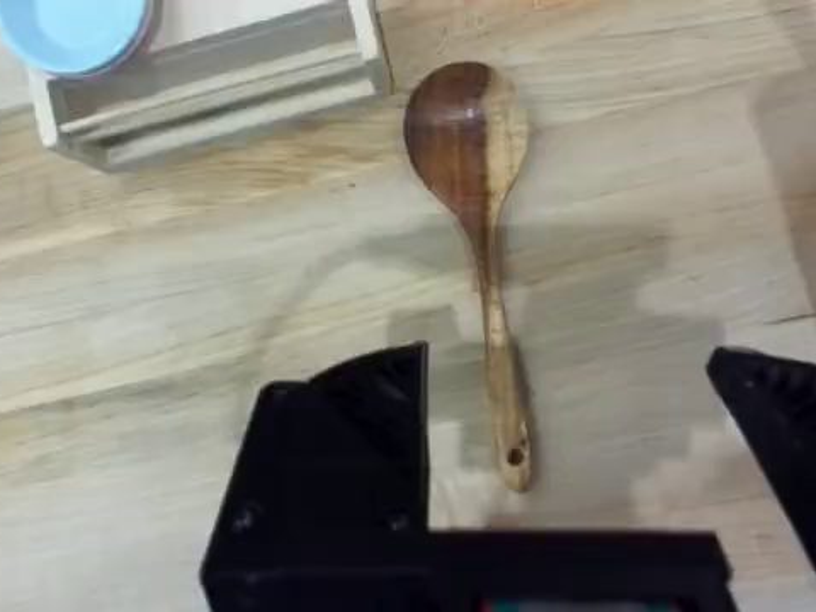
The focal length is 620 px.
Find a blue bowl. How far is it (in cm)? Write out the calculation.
Location: (72, 26)
Opposite edges: (2, 39), (145, 39)
Size in the image = 145 − 2 = 143 px
Actual size ≈ 7.1 cm
Depth = focal length × actual size ÷ size in the image = 620 × 7.1 ÷ 143 = 30.8 cm
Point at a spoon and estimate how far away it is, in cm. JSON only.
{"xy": [481, 203], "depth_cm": 35.0}
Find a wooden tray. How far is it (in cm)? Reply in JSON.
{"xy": [216, 85], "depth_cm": 33.0}
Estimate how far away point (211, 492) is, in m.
0.365
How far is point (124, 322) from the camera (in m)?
0.372
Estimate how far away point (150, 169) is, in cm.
37.5
